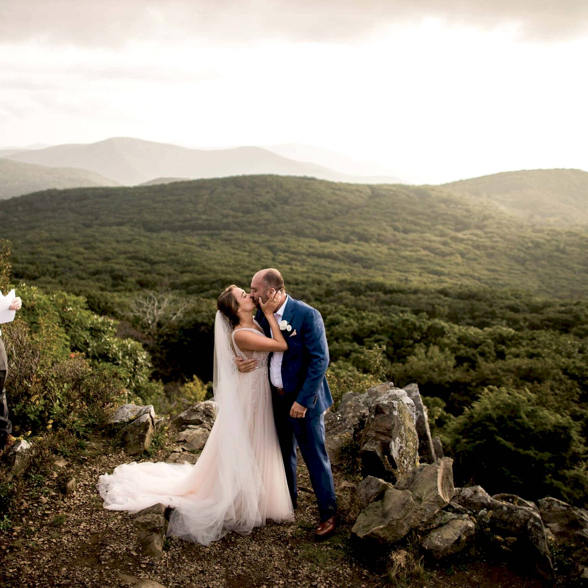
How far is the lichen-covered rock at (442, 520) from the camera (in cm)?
395.5
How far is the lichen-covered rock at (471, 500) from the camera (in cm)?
433.6
